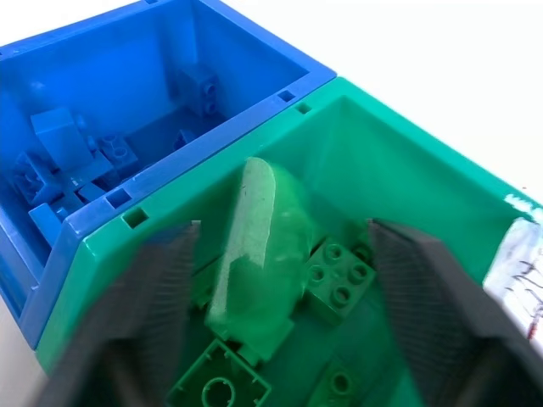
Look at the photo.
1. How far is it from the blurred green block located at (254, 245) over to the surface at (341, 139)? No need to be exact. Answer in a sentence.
It's about 9 centimetres.
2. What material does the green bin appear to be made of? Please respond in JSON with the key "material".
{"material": "plastic"}
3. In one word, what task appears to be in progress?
Sorting
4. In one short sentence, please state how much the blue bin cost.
The price of the blue bin cannot be determined from the photo.
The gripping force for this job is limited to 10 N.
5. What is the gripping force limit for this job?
It is 10 N.
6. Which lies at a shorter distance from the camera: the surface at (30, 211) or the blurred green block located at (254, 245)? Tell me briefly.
Closer: the blurred green block located at (254, 245)
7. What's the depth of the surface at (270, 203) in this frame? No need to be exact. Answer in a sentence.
The depth is 12 centimetres.
